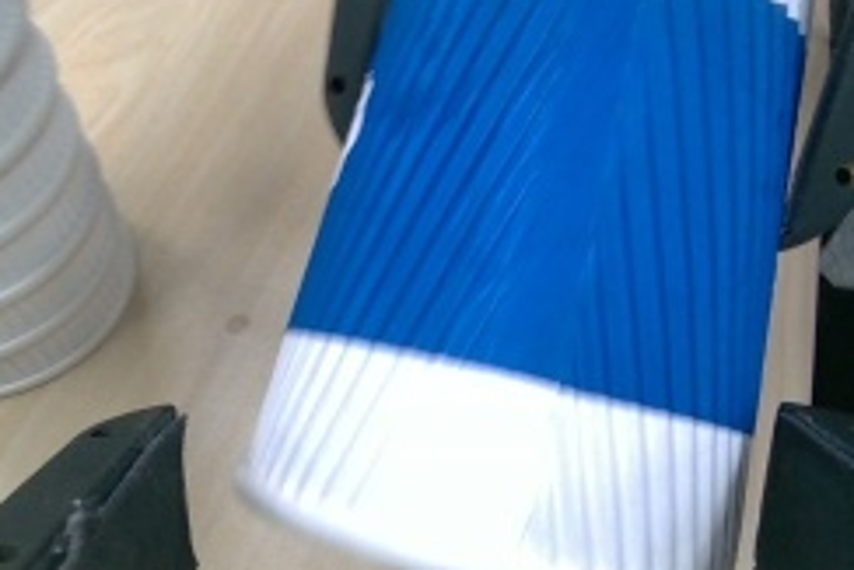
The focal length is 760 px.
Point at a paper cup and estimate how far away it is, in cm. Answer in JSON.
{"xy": [516, 393], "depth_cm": 8.6}
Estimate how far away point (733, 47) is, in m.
0.090
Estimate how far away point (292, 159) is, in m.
0.242
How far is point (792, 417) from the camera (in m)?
0.083
